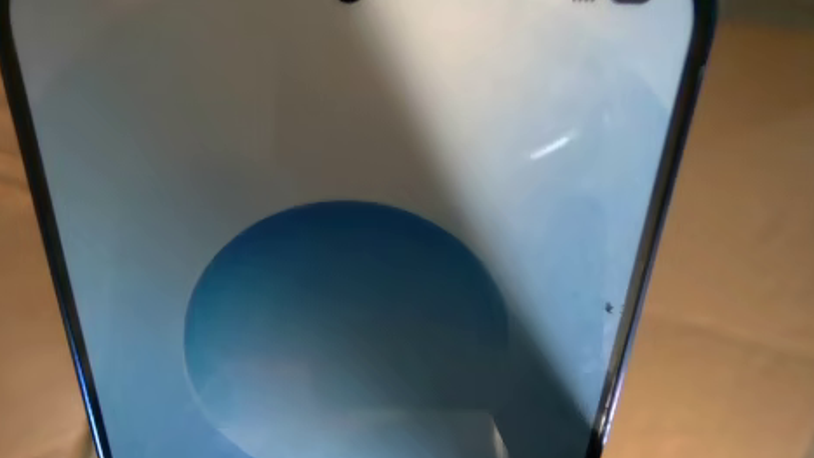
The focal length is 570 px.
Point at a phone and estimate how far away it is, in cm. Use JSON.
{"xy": [352, 166], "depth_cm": 7.3}
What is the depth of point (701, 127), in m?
0.768
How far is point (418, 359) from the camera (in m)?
0.085
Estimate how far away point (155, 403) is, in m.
0.086
